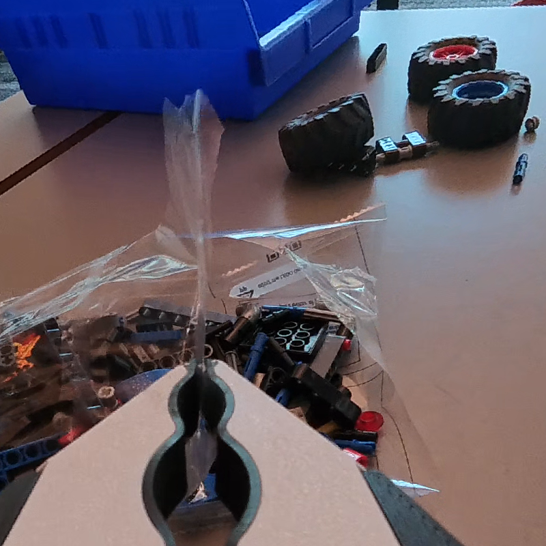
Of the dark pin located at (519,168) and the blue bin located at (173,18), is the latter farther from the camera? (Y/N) Y.
